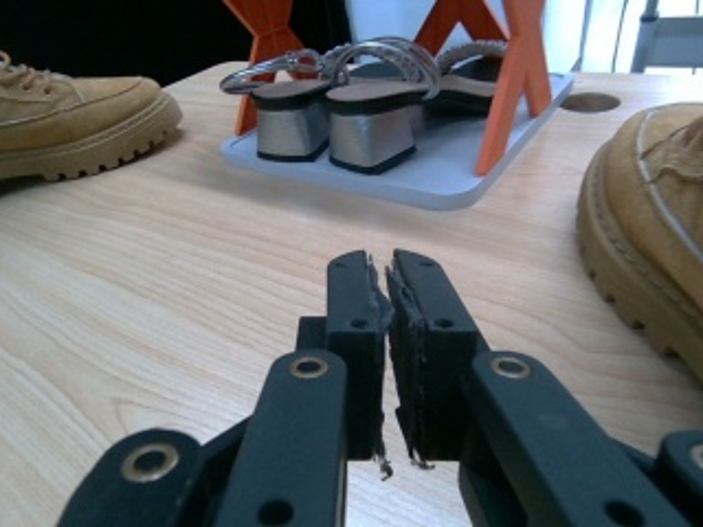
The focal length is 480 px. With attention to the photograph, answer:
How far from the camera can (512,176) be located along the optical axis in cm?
33.4

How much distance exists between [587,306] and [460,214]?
102 millimetres

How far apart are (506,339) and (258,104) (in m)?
0.250

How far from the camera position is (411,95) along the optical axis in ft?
1.101

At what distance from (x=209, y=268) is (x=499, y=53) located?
31.5 centimetres

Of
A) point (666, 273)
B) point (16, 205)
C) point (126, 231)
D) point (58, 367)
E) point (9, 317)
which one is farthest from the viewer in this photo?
point (16, 205)

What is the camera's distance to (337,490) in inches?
1.97

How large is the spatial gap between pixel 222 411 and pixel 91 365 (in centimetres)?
8.4

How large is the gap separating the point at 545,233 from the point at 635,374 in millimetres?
103

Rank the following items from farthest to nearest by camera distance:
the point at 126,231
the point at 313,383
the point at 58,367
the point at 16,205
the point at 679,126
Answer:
the point at 16,205 > the point at 126,231 > the point at 58,367 > the point at 679,126 > the point at 313,383

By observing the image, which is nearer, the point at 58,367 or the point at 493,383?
the point at 493,383

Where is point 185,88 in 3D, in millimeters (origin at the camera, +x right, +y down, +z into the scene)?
(-227, -239, 644)

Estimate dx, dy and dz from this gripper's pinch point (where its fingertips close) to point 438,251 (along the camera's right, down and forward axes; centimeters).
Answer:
(4.4, -1.3, 16.5)

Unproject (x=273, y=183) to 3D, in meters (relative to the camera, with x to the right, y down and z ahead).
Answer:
(-0.062, -0.063, 0.377)

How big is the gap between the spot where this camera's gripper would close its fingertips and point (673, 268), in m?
0.121

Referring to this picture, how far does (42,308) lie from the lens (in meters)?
0.285

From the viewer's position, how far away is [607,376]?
197 millimetres

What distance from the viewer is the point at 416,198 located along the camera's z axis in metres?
0.316

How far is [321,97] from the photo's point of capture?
1.198 ft

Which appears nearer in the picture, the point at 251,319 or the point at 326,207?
the point at 251,319

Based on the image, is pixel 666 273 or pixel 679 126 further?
pixel 679 126

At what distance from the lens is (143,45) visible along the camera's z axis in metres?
1.248

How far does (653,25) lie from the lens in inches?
56.40

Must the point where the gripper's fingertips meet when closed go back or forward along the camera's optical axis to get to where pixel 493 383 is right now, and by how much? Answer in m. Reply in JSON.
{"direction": "back", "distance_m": 0.044}

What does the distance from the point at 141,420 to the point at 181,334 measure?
2.07 inches

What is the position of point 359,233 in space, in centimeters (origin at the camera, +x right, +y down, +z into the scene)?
(0.5, -1.9, 30.4)

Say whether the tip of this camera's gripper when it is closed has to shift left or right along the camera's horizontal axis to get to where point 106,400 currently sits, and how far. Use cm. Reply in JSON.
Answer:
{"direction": "left", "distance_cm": 12.0}
